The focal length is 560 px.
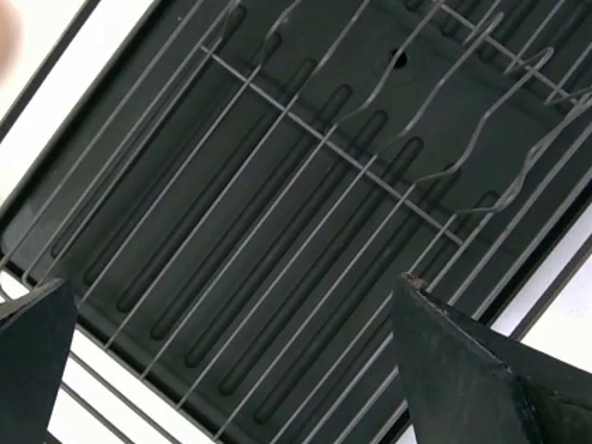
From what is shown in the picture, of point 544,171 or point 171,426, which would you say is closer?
point 544,171

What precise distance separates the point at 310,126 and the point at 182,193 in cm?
9.6

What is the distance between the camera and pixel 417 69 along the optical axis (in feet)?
1.209

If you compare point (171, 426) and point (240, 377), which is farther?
point (171, 426)

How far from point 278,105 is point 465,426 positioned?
0.274 meters

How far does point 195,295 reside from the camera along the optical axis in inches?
14.20

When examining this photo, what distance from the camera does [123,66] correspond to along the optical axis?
371 millimetres

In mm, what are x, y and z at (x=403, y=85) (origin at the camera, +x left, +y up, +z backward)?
(-70, 89, -369)

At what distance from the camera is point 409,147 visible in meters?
0.363

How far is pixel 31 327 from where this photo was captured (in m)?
0.119

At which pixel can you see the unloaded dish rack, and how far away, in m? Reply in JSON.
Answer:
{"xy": [210, 257], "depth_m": 0.360}

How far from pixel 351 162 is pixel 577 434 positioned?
0.947 feet

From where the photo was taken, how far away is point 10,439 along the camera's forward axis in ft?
0.352

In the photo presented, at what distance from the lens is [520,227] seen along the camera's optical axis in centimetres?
35.2

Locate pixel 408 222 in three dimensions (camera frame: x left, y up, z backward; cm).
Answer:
(-6.8, 0.0, -34.8)

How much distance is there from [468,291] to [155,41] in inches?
10.33

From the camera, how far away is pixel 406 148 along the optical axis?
363mm

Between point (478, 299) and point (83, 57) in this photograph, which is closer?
point (478, 299)
